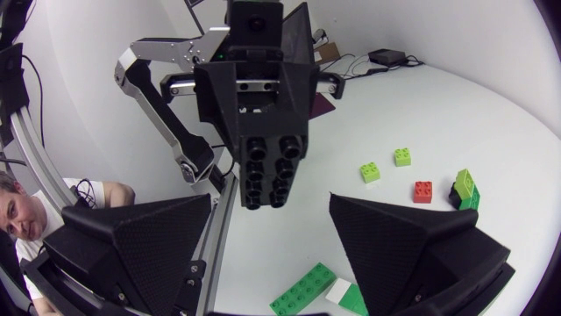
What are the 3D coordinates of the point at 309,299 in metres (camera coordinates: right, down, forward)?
(0.043, 0.177, 0.181)

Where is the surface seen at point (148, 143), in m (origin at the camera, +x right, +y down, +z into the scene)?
(-0.557, -0.020, 0.772)

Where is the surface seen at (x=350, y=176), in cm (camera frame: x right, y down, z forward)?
(16.9, 6.3, 41.0)

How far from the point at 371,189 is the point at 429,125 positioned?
0.855 ft

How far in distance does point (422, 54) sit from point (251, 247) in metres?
0.706

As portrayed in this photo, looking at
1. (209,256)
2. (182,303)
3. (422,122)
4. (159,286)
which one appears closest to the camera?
(159,286)

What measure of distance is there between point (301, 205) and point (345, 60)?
1.969ft

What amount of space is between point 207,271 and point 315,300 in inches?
6.10

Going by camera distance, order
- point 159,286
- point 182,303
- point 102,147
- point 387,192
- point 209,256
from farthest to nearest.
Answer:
point 102,147 > point 387,192 > point 209,256 > point 182,303 > point 159,286

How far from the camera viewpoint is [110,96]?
582mm

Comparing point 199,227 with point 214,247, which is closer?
point 199,227

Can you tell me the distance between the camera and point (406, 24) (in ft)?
1.442

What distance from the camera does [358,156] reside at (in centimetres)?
47.6

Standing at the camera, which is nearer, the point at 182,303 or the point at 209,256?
the point at 182,303

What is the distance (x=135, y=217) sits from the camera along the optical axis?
4.8 centimetres

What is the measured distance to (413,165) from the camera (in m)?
0.365

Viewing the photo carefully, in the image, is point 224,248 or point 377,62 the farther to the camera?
point 377,62

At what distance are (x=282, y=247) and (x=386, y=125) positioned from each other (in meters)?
0.426

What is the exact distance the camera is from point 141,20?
724 mm

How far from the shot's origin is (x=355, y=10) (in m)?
0.529

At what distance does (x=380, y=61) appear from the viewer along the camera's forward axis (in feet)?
1.869

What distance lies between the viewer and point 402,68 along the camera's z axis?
0.517 metres

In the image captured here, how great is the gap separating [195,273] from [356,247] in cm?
25.7
